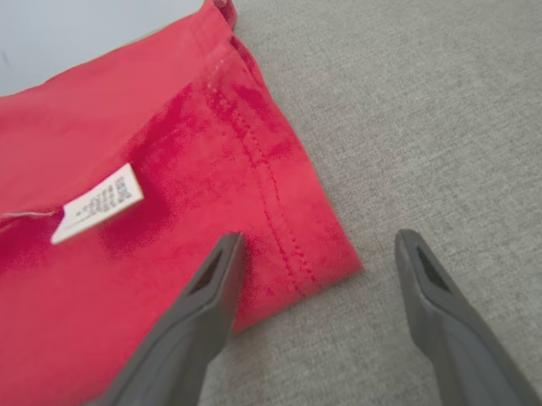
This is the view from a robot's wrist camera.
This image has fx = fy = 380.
is pixel x=12, y=36 behind pixel x=320, y=64 depth-wise
(A) Yes
(B) No
A
Please report the distance between the lens and pixel x=288, y=169.
(A) 0.048 m
(B) 0.123 m
(C) 0.077 m
(D) 0.030 m
B
Tell me the distance from the viewpoint to pixel x=498, y=330.
(A) 0.035 m
(B) 0.051 m
(C) 0.110 m
(D) 0.075 m
D
I want to know how far pixel x=295, y=303 is from the camera.
(A) 0.046 m
(B) 0.067 m
(C) 0.099 m
C
what's the real distance pixel x=498, y=330 to pixel x=288, y=169
(A) 0.123 m
(B) 0.075 m
(C) 0.046 m
B
